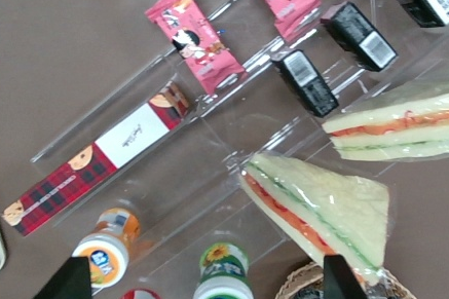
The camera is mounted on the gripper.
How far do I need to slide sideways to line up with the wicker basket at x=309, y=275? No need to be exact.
It's 109 millimeters to the right.
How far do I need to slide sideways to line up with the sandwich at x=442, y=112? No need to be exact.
It's 167 millimeters to the right.
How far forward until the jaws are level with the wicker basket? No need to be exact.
363 millimeters forward.
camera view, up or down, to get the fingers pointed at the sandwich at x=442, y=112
It has to go up to point at the sandwich at x=442, y=112.
